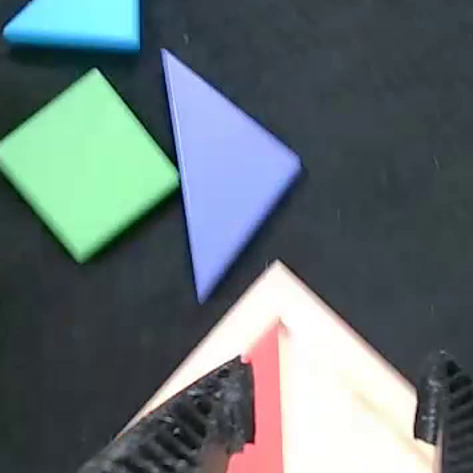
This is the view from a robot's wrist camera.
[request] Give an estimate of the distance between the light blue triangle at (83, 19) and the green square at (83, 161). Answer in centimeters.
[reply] approximately 3.8 cm
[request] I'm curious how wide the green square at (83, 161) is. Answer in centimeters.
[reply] approximately 3.8 cm
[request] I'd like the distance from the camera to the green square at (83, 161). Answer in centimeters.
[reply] approximately 16.8 cm
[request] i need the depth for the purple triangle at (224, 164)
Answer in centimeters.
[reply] approximately 17.9 cm
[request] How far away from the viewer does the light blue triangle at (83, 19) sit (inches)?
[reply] approximately 6.5 in
